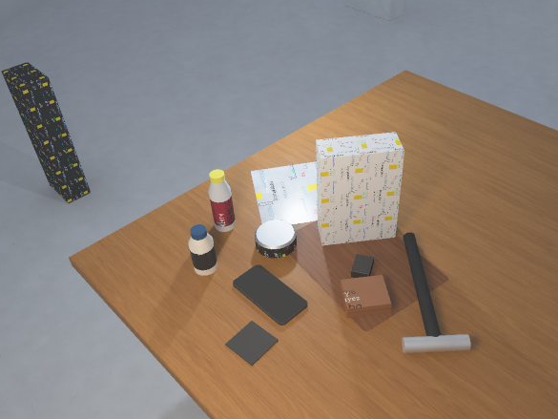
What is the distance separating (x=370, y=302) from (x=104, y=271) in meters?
0.53

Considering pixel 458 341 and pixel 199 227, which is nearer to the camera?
pixel 458 341

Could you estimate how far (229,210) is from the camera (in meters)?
1.16

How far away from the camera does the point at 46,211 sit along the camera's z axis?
7.578 feet

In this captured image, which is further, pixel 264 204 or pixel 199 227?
pixel 264 204

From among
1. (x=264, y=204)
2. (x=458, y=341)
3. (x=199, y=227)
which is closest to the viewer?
(x=458, y=341)

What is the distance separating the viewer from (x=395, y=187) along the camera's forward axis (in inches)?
41.42

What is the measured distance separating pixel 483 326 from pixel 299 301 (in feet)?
1.08

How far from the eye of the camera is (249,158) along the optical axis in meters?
1.38

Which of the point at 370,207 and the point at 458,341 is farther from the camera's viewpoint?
the point at 370,207

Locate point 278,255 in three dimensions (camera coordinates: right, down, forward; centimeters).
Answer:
(-0.1, 9.1, 110.7)

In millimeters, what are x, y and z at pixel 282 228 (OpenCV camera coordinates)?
(8, 39, 1132)

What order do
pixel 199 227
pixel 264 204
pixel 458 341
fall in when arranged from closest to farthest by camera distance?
1. pixel 458 341
2. pixel 199 227
3. pixel 264 204

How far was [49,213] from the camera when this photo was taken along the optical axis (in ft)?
7.54

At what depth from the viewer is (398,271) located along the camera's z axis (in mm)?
1070

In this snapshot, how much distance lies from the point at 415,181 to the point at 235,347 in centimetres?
58.8

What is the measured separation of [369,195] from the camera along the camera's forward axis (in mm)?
1059

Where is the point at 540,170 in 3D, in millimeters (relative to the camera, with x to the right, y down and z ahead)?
(618, -92, 1280)

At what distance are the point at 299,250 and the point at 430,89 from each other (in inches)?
29.47

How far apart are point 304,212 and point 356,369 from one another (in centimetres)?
40.6

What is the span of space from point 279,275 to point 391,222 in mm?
251

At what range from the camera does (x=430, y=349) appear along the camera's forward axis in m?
0.92

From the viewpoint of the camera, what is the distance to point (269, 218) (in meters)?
1.21
